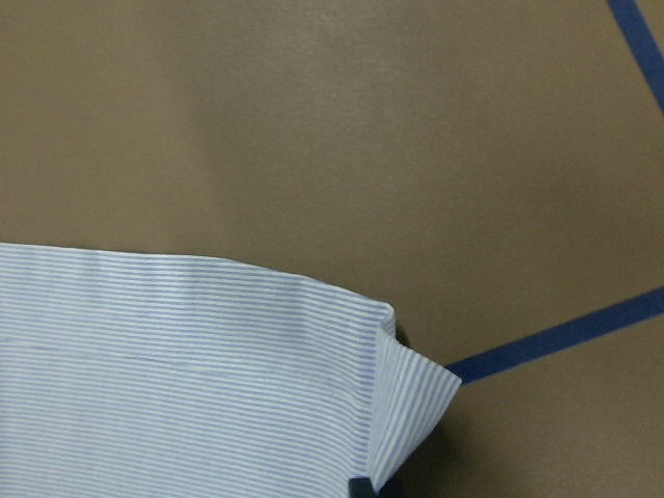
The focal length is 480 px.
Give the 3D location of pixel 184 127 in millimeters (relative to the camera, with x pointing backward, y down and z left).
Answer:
(-231, -58, 72)

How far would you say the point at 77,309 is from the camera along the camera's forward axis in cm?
23.6

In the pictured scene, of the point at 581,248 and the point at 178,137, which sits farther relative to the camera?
the point at 178,137

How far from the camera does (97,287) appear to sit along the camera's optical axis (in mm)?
234

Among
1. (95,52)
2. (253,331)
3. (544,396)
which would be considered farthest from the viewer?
(95,52)

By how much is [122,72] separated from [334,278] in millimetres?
148

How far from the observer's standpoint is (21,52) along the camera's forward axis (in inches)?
9.81

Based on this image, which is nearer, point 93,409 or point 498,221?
point 498,221

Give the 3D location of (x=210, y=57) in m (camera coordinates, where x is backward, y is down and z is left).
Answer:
(-0.230, -0.091, 0.059)

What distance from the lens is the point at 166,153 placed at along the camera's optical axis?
0.23 m

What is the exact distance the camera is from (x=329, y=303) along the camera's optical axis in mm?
210

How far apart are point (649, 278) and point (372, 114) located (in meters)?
0.13

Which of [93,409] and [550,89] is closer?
[550,89]

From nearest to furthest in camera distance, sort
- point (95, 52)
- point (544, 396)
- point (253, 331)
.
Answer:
point (544, 396) → point (253, 331) → point (95, 52)

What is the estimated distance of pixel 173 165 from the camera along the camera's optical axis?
23.1cm

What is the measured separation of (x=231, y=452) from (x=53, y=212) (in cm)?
14.8

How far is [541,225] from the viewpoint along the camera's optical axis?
20.0cm

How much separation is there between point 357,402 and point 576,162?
13.6 centimetres

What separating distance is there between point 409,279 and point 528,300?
0.05m

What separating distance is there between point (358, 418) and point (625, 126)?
0.16 m

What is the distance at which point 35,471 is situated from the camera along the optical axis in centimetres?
23.5

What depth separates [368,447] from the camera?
0.633ft

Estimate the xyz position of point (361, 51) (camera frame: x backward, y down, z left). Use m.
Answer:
(-0.217, -0.089, -0.013)
